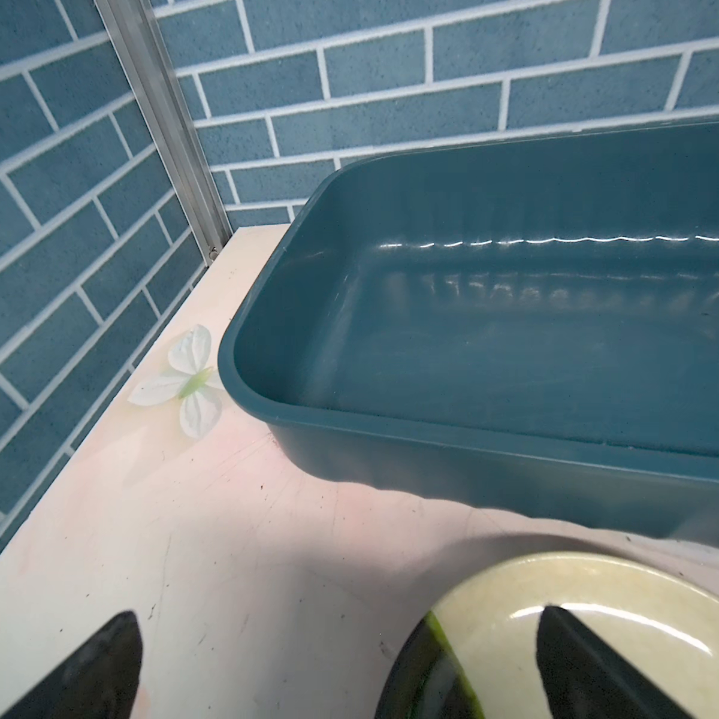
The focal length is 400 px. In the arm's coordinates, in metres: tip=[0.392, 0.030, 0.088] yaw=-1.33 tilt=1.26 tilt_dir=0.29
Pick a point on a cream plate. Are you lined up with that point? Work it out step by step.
Cream plate: pixel (709, 655)
Spot straight below the gripper: (366, 702)
Error right in the picture: about 0.123 m
Error up in the picture: about 0.007 m
Picture right, in the arm's axes = (cos(yaw), sin(yaw)) = (cos(-1.33), sin(-1.33)) = (0.238, -0.971)
Picture up, in the arm's axes = (-sin(yaw), cos(yaw)) = (0.971, 0.238)
Move = error right * picture right + error up * picture up = 0.123 * (0.238, -0.971) + 0.007 * (0.971, 0.238) = (0.036, -0.118) m
Goal = tip + move = (0.392, 0.030) + (0.036, -0.118) = (0.428, -0.088) m
Length of the move = sqrt(0.036^2 + (-0.118)^2) = 0.123 m
Lined up (within 0.02 m)? 0.123 >= 0.02, so no
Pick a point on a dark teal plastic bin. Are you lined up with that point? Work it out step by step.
Dark teal plastic bin: pixel (610, 331)
Spot straight below the gripper: (366, 702)
Error right in the picture: about 0.160 m
Error up in the picture: about 0.162 m
Picture right, in the arm's axes = (cos(yaw), sin(yaw)) = (cos(-1.33), sin(-1.33)) = (0.238, -0.971)
Picture up, in the arm's axes = (-sin(yaw), cos(yaw)) = (0.971, 0.238)
Move = error right * picture right + error up * picture up = 0.160 * (0.238, -0.971) + 0.162 * (0.971, 0.238) = (0.195, -0.117) m
Goal = tip + move = (0.392, 0.030) + (0.195, -0.117) = (0.587, -0.087) m
Length of the move = sqrt(0.195^2 + (-0.117)^2) = 0.227 m
Lined up (within 0.02 m)? 0.227 >= 0.02, so no
